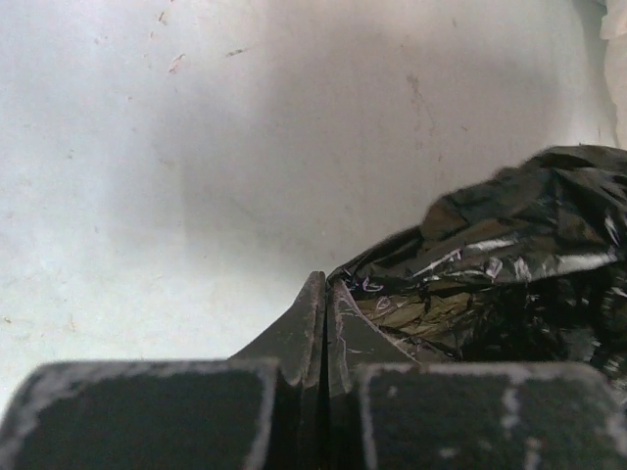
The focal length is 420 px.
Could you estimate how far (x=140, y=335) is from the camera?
17.3cm

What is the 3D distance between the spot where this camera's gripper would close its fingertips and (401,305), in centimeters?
3.0

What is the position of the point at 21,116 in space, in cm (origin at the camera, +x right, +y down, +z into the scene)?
(-10.5, -4.3, 15.5)

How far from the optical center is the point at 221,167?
196 millimetres

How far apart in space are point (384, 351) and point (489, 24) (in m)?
0.328

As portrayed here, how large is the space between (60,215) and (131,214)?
0.97 inches

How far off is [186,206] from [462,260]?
0.385ft

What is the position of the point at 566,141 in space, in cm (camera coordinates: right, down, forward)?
(23.9, -8.8, 38.4)

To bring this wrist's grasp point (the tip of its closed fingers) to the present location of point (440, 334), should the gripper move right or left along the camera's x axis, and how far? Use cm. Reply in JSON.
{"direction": "right", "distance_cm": 4.5}

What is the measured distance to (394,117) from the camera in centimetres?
25.9

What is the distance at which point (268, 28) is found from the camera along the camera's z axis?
0.213 metres

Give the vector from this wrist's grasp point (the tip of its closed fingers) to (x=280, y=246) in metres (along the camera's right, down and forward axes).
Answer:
(-0.021, -0.013, 0.062)

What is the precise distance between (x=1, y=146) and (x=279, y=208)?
0.367 ft

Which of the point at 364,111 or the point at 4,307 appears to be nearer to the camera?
the point at 4,307

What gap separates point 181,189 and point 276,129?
5.8 cm

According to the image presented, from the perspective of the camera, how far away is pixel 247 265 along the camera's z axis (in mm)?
201

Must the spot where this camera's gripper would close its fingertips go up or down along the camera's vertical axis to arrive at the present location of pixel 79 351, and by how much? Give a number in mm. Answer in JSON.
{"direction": "down", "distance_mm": 25}

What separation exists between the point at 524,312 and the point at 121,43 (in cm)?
19.8

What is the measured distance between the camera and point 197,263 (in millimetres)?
187

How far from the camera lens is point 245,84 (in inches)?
8.03

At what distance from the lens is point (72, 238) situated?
0.162m

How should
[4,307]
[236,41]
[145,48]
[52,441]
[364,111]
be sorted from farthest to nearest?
1. [364,111]
2. [236,41]
3. [145,48]
4. [4,307]
5. [52,441]

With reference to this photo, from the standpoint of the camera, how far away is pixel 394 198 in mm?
256

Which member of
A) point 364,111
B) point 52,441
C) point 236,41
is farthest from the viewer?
point 364,111

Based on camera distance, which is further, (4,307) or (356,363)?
(4,307)

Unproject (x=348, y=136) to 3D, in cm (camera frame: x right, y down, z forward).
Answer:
(2.0, -5.6, 23.8)
